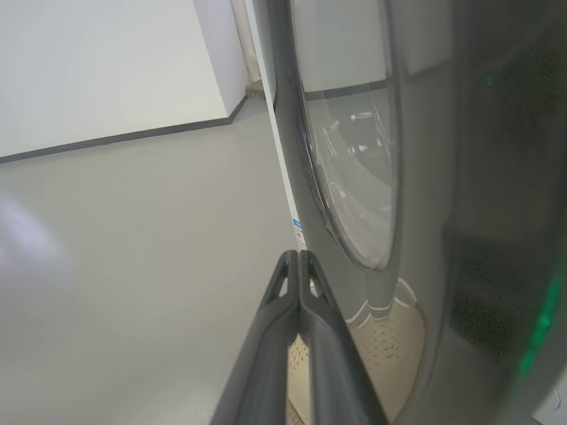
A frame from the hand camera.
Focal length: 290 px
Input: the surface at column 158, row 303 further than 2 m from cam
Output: No.
